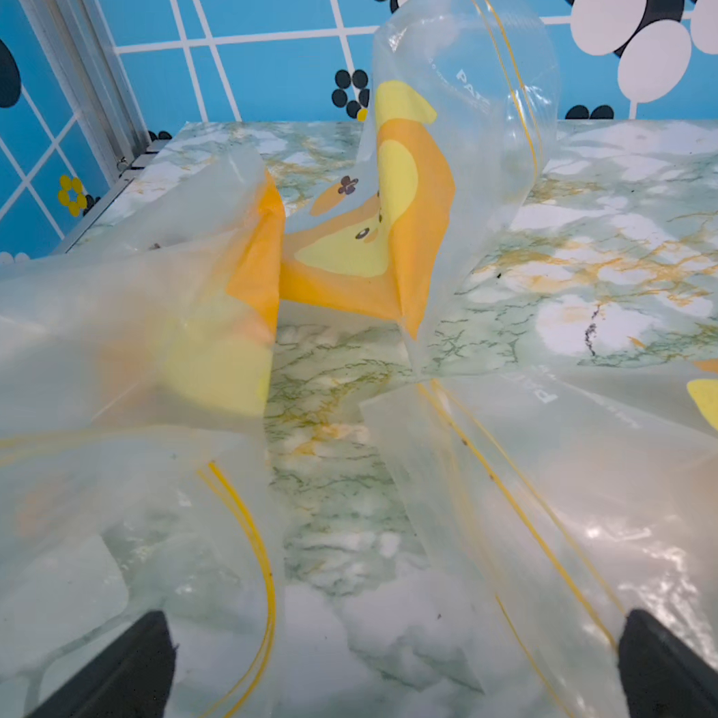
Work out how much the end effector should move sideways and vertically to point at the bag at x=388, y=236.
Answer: 1 mm right, 54 mm up
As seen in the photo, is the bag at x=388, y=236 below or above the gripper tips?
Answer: above
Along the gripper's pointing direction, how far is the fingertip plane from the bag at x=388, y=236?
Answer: 113 mm
